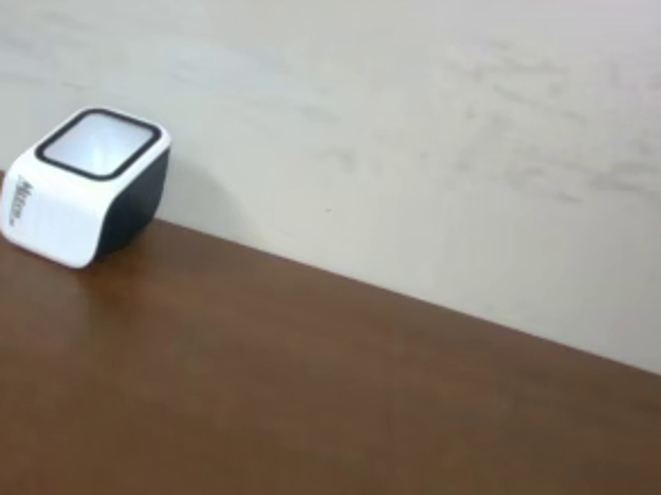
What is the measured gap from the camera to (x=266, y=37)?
0.587m

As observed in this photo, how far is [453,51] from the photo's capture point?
57.3 centimetres

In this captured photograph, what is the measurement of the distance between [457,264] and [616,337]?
5.40 inches

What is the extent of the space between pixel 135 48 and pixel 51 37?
77mm

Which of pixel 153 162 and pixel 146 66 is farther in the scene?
pixel 146 66

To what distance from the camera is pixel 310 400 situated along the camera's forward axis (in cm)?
45.5

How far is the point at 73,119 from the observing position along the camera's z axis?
0.574m

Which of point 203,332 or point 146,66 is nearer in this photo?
point 203,332

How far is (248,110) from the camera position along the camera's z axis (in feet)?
1.996

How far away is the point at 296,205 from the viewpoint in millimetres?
631

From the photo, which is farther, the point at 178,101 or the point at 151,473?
the point at 178,101

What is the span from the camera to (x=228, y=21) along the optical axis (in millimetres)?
587

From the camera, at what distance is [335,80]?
592 millimetres

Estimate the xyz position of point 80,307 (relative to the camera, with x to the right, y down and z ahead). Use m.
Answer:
(-0.168, 0.040, 0.477)

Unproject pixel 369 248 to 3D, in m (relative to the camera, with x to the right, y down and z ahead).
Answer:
(0.029, 0.002, 0.636)

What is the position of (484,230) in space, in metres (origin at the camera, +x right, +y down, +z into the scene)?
(0.118, -0.012, 0.618)

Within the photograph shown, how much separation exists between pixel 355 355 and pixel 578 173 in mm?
219

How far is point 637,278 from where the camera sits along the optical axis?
0.615 m

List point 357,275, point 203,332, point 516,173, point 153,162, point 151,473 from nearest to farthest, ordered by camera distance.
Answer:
point 151,473
point 203,332
point 153,162
point 516,173
point 357,275

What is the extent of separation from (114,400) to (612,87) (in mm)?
408

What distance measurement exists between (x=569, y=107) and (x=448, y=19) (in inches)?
4.24

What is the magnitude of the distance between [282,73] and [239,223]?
0.132 m

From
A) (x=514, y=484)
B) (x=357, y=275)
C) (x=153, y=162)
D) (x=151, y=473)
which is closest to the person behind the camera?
(x=151, y=473)
